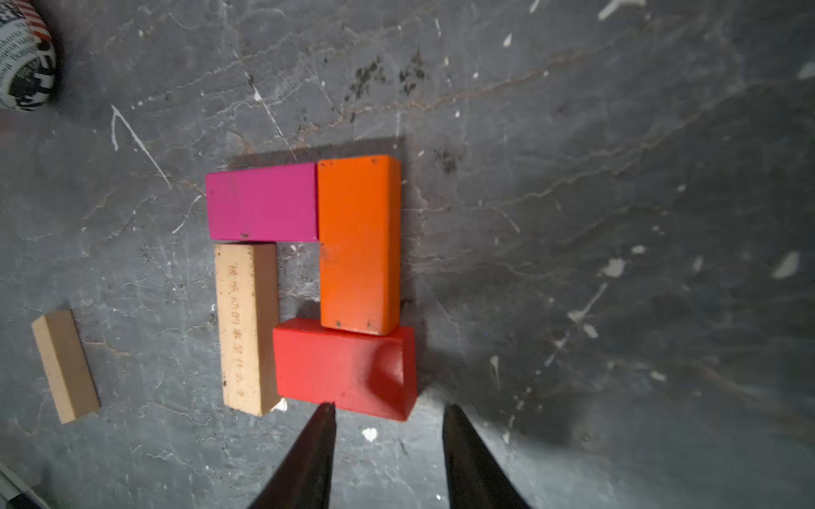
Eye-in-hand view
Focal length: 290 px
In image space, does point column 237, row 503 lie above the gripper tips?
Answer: No.
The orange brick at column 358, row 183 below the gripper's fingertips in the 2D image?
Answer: No.
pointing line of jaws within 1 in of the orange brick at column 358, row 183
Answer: no
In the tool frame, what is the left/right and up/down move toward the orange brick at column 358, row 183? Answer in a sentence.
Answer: Go 0.5 in to the left and 2.5 in up.
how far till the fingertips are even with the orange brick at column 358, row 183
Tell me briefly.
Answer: Around 1.5 in to go.
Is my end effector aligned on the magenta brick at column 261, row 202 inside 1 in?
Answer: no
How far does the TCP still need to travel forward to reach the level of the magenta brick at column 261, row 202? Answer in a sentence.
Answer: That'd be 2.1 in.
